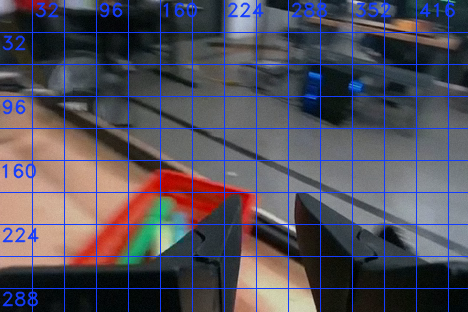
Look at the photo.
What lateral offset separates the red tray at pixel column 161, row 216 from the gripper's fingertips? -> Left 9.6cm.
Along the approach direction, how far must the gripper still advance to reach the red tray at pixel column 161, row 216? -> Roughly 15.0cm.
